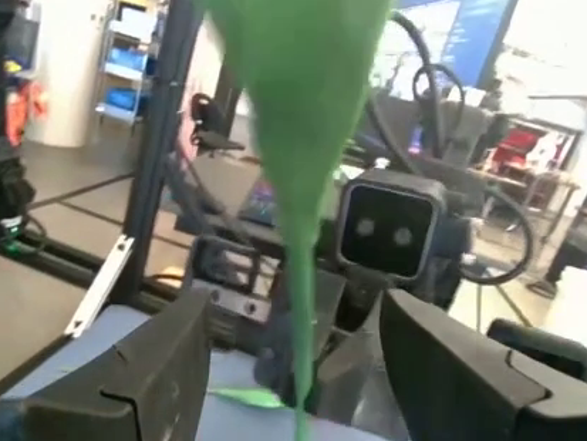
[request] Work out how far the gripper fingertips are from the broad green leaf at (290, 117).
A) 0.047 m
B) 0.157 m
C) 0.086 m
[reply] A
